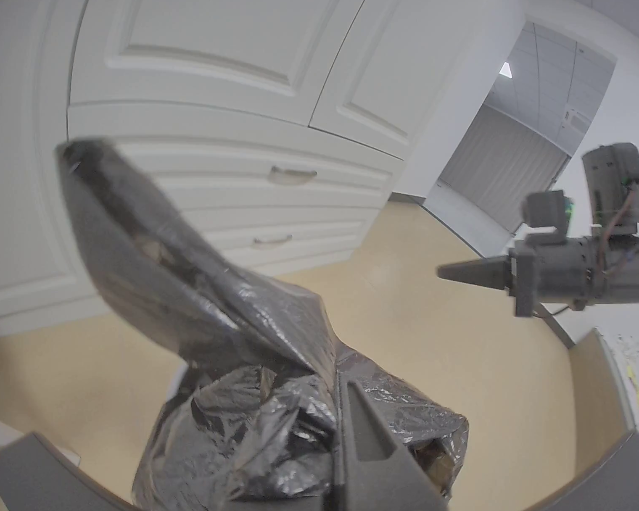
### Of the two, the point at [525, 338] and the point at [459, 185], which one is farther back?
As for the point at [525, 338] and the point at [459, 185], the farther away is the point at [459, 185].

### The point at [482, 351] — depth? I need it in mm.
The distance between the camera and the point at [482, 351] comes out to 756 mm.

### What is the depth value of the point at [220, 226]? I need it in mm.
The estimated depth of the point at [220, 226] from the camera is 439 mm.

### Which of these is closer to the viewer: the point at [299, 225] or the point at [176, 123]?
Comparing the point at [299, 225] with the point at [176, 123], the nearer to the camera is the point at [176, 123].

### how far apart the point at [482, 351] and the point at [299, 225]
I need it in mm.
The distance separating the point at [482, 351] and the point at [299, 225] is roughly 938 mm.

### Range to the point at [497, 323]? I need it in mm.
The point at [497, 323] sits 975 mm from the camera.

